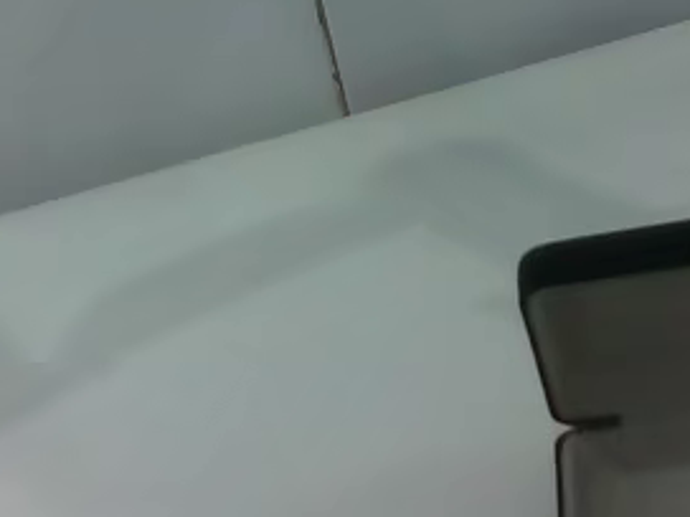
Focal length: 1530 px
For the spot at pixel (300, 24) versus the spot at pixel (346, 295), closer to the camera is the spot at pixel (346, 295).
For the spot at pixel (668, 414) versus the spot at pixel (437, 345), closer to the camera is the spot at pixel (668, 414).
For the spot at pixel (650, 333) versus the spot at pixel (445, 102), closer to the camera is the spot at pixel (650, 333).
The straight-line distance between the spot at pixel (668, 414) and the spot at pixel (346, 295) is 188 mm.
The distance from the camera to the spot at pixel (232, 409) is 540 mm.
A string stretched from the spot at pixel (437, 345) to the spot at pixel (232, 409) would measure 76 mm.
The Euclidean distance from the spot at pixel (445, 102) to the spot at pixel (650, 333) measures 388 mm.
